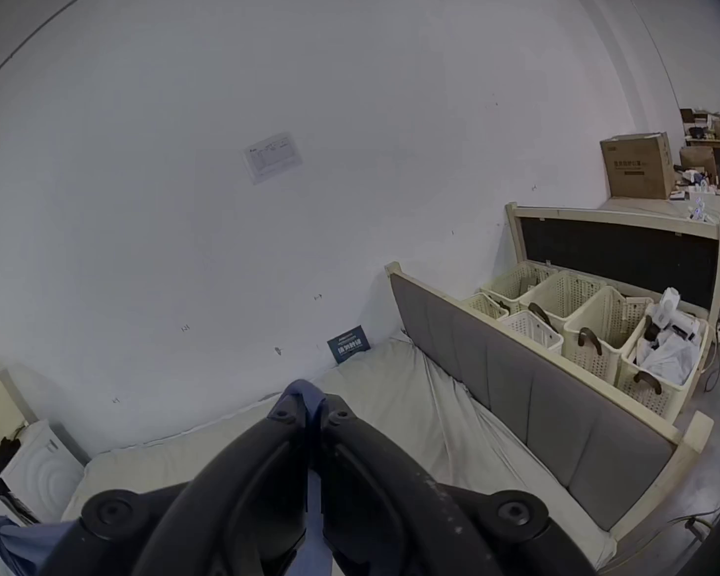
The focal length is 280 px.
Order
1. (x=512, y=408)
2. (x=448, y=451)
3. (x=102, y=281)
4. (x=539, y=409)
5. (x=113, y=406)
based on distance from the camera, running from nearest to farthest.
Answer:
(x=539, y=409), (x=512, y=408), (x=448, y=451), (x=102, y=281), (x=113, y=406)

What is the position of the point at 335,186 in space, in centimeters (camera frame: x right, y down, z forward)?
(-9.7, -42.8, 112.7)

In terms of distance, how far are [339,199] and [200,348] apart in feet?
2.976

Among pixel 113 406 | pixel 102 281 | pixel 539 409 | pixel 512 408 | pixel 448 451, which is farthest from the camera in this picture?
pixel 113 406

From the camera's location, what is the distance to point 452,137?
1237 millimetres

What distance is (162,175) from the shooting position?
888 mm

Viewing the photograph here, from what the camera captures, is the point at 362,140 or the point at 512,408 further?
the point at 362,140

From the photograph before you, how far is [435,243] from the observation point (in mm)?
1330

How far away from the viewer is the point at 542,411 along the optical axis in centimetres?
45.5

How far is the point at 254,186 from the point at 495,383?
107.4 centimetres

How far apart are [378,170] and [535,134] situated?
1.168 meters

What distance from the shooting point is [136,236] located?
35.74 inches

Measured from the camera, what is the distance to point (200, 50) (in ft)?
2.571

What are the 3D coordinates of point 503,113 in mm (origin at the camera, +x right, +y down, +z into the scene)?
(878, -990, 1299)

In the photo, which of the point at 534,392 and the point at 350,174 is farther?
the point at 350,174

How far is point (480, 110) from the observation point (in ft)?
4.111

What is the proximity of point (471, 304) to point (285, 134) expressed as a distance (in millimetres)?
1216

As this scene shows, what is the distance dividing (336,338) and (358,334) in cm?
10.5

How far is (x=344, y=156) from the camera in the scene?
110.8cm

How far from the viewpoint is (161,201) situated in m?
0.913

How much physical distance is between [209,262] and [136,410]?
932 mm

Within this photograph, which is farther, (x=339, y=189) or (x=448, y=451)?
(x=339, y=189)

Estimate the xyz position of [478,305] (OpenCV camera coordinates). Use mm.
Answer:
(628, 96, 1410)
